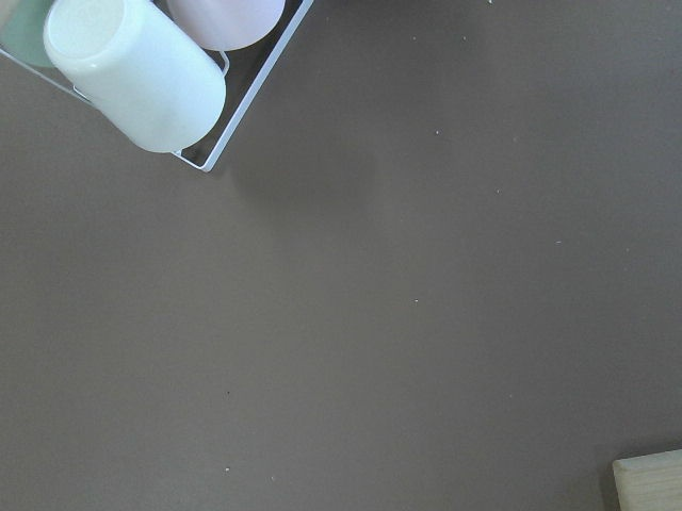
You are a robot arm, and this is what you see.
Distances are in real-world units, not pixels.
(1) Estimate the distance that separates pixel (454, 369) and pixel (412, 108). No need to be exact.
Solution: My estimate is 21 centimetres.
(2) Pixel (351, 237) is it farther from camera than pixel (245, 28)?
Solution: Yes
(3) distance camera pixel (412, 108)
No need to be exact.
Solution: About 39 centimetres.
(4) Say the depth of pixel (72, 113). No need to be exact.
Solution: Somewhere near 41 centimetres.
(5) How far is pixel (101, 356) located from pixel (72, 113)? No need to be exact.
Solution: Around 20 centimetres.
(6) Where along the depth axis is pixel (101, 356), counting from the camera? No need to be exact.
Solution: I'd say 41 centimetres.
